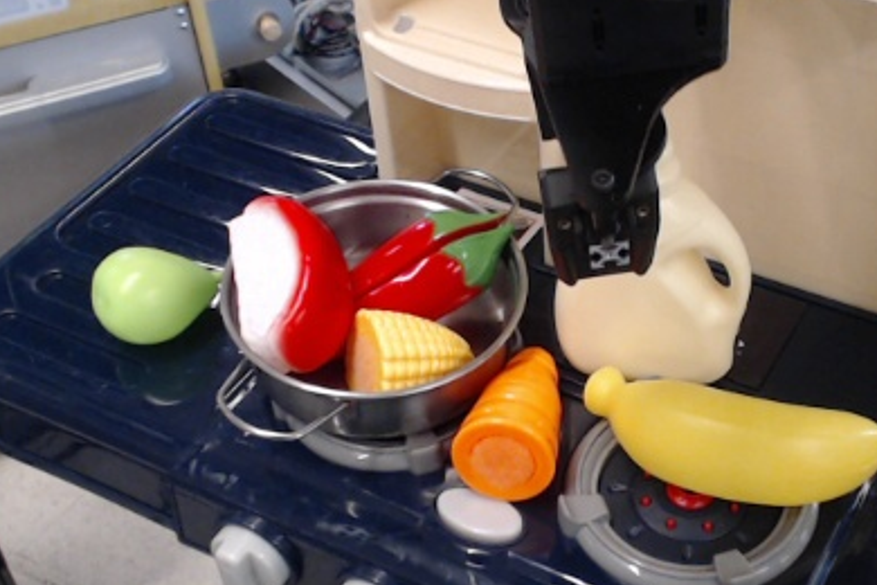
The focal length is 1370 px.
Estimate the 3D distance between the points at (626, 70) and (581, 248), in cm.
4.5
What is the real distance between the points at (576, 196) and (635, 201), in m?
0.014
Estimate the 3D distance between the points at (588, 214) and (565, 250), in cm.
1.5
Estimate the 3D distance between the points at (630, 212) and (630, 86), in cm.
3.0
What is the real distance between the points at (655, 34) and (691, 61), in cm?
1.4
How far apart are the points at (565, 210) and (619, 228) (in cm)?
1.4
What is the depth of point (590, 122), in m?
0.324
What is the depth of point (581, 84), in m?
0.330
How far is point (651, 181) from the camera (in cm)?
33.4
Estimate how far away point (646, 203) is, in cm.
33.0
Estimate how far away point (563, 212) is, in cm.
33.0
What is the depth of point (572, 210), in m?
0.330
